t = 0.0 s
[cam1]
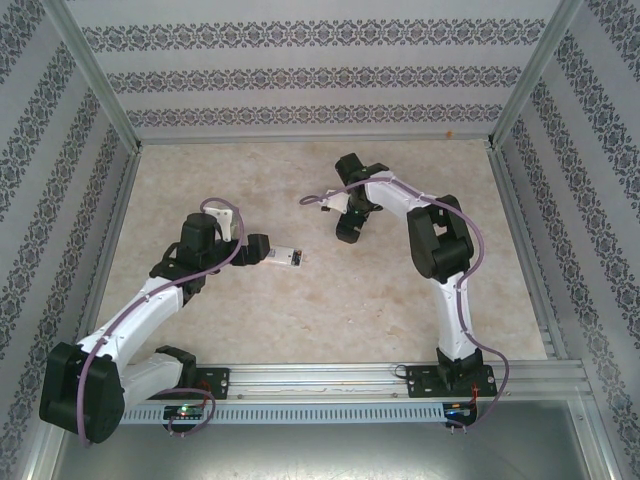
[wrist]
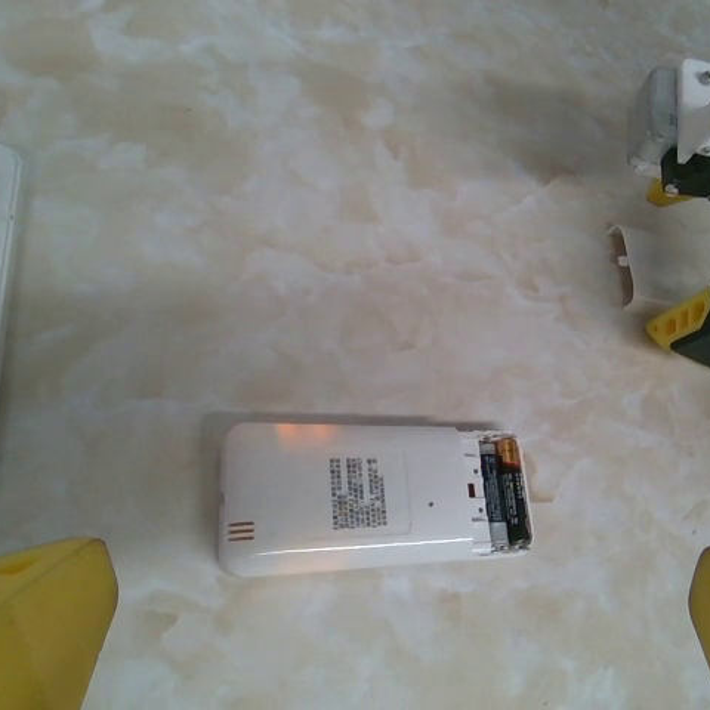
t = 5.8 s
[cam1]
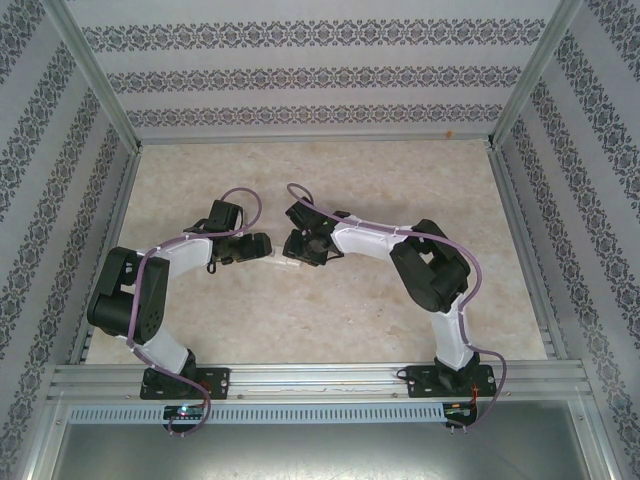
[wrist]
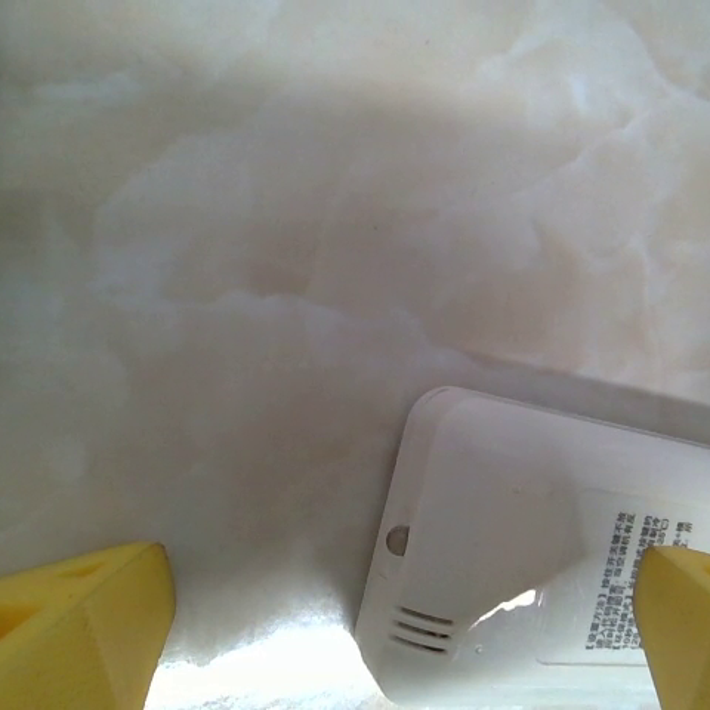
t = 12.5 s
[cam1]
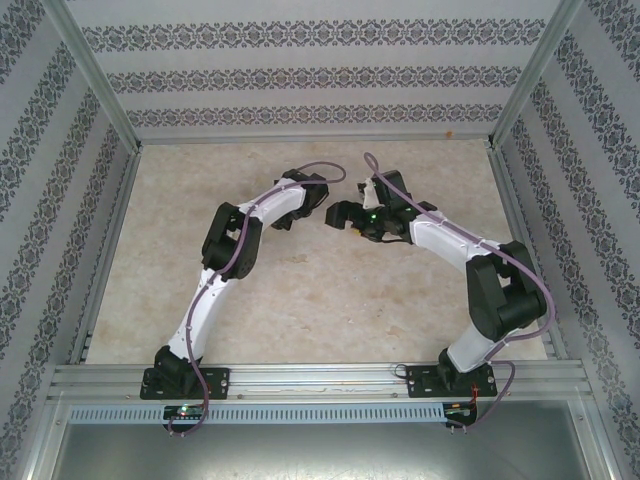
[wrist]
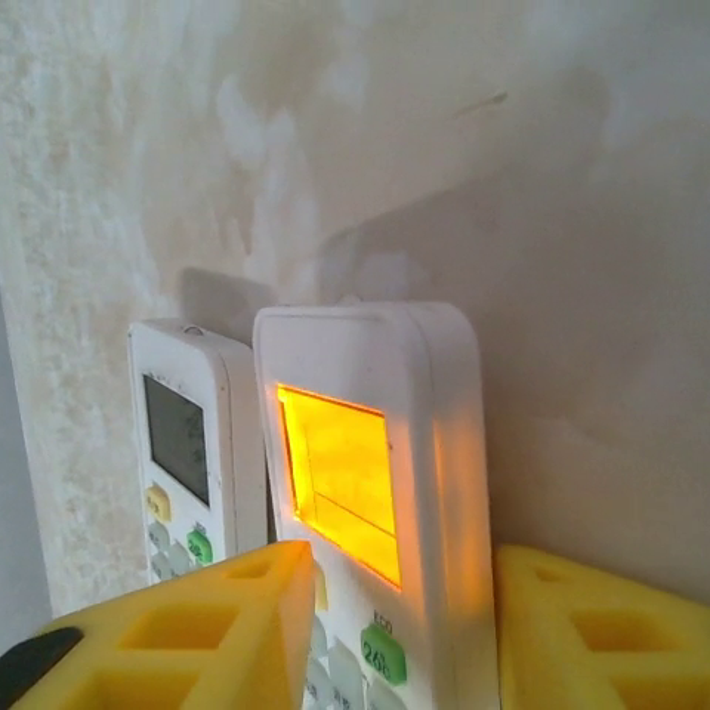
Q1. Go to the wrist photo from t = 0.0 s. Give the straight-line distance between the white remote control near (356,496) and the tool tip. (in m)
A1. Close to 0.122 meters.

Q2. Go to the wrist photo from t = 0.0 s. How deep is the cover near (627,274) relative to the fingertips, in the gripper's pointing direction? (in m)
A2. The cover near (627,274) is 0.264 meters ahead.

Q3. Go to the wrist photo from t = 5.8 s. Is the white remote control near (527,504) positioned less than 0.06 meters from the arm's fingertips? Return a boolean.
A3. True

